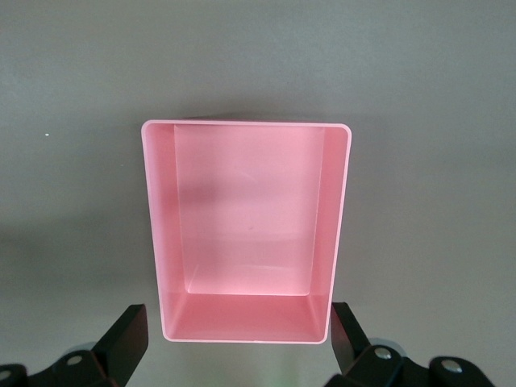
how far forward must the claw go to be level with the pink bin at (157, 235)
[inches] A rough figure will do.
10in
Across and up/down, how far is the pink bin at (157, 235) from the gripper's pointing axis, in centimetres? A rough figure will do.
12cm to the left, 2cm down
